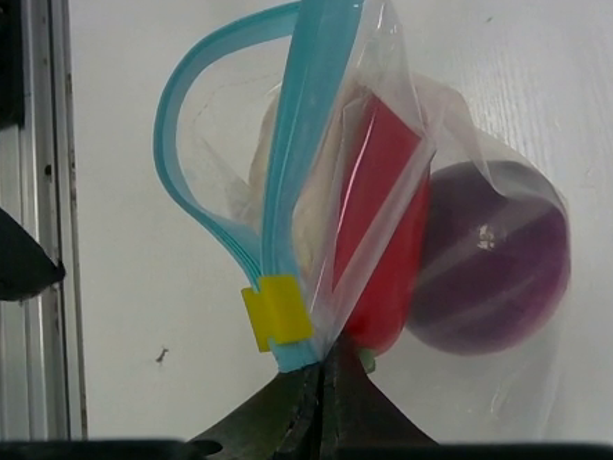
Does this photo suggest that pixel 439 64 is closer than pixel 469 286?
No

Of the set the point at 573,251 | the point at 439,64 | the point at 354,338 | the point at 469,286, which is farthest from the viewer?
the point at 439,64

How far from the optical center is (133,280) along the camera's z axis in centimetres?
42.2

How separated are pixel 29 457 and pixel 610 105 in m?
0.356

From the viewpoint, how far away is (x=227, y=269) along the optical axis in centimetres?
39.4

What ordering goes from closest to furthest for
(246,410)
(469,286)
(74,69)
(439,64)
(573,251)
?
(246,410), (469,286), (573,251), (439,64), (74,69)

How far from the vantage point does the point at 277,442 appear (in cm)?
7.5

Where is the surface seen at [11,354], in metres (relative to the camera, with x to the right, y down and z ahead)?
(-0.238, 0.101, 0.452)

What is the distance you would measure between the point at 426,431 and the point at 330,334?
0.727 feet

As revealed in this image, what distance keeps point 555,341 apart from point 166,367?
0.265 m

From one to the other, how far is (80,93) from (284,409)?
0.451 meters

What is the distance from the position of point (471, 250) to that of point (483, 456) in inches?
5.75

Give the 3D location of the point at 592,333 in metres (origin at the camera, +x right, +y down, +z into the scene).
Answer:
(0.163, 0.058, 0.295)

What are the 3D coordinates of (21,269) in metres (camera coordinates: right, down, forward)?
(-0.054, 0.008, 0.108)

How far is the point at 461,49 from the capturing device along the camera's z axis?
0.359 metres

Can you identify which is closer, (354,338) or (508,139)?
(354,338)

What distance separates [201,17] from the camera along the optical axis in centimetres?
44.4

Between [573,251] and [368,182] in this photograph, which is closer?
[368,182]

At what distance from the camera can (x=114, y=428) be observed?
403 millimetres

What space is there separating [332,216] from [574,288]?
0.736ft

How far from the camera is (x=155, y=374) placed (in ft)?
1.308

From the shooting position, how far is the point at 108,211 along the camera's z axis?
44.3 cm

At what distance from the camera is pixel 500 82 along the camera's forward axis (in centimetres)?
34.5
